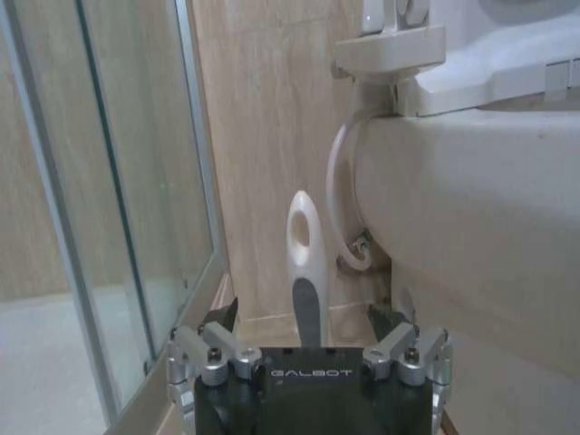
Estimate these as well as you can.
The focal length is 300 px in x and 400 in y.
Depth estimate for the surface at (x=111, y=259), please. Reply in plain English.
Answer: The surface at (x=111, y=259) is at a depth of 15.0 in.
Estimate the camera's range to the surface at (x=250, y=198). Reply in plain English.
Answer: Seen from the camera, the surface at (x=250, y=198) lies at a depth of 30.0 in.
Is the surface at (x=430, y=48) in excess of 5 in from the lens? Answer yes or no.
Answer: yes
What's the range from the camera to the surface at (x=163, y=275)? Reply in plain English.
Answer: From the lens, the surface at (x=163, y=275) is about 21.6 in away.
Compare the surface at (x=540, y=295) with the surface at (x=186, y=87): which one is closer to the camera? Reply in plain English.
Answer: Of the two, the surface at (x=540, y=295) and the surface at (x=186, y=87), the one nearest the camera is the surface at (x=540, y=295).
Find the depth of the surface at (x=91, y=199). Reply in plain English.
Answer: In this image, the depth of the surface at (x=91, y=199) is roughly 13.9 in.
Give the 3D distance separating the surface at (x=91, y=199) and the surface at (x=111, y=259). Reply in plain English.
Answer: The real-world distance between the surface at (x=91, y=199) and the surface at (x=111, y=259) is approximately 2.5 in.
